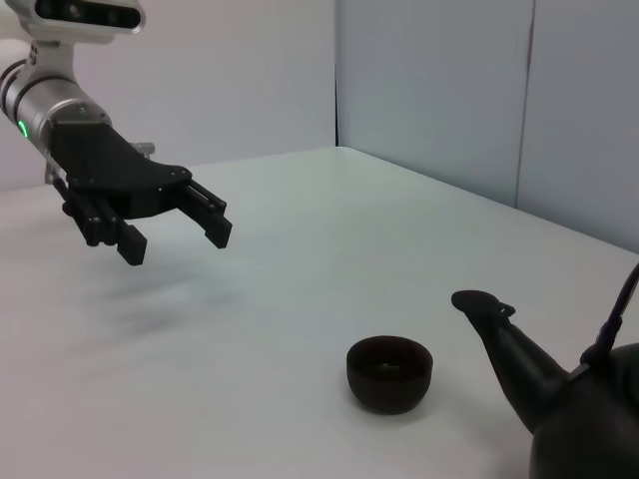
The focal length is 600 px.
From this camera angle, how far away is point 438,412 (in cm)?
35.7

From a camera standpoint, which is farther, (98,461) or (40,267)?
(40,267)

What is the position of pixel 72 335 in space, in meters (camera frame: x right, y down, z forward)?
(-0.186, 0.069, 0.446)

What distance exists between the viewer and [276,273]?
1.782ft

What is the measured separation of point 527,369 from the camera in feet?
0.904

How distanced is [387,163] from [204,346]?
54.4cm

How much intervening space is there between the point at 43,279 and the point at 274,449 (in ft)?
1.030

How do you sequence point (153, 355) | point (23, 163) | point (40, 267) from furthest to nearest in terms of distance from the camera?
point (23, 163) → point (40, 267) → point (153, 355)

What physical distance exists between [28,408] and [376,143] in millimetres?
665

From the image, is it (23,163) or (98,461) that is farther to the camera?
(23,163)

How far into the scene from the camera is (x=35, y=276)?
0.545 metres

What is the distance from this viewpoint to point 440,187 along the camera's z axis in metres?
0.786

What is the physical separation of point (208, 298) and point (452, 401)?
0.223 m

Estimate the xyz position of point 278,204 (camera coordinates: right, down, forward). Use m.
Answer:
(-0.059, -0.045, 0.735)

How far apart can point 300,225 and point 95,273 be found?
0.712ft

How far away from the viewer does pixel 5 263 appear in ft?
1.879

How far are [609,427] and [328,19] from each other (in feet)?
2.694

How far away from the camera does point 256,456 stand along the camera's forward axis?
0.324 meters

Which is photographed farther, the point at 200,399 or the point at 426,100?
the point at 426,100

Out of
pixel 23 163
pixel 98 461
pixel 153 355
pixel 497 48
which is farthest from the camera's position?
pixel 23 163

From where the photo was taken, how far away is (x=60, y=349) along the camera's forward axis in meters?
0.428

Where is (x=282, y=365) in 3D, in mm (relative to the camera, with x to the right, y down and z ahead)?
(-30, 84, 404)

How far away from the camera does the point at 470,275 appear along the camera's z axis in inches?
21.00
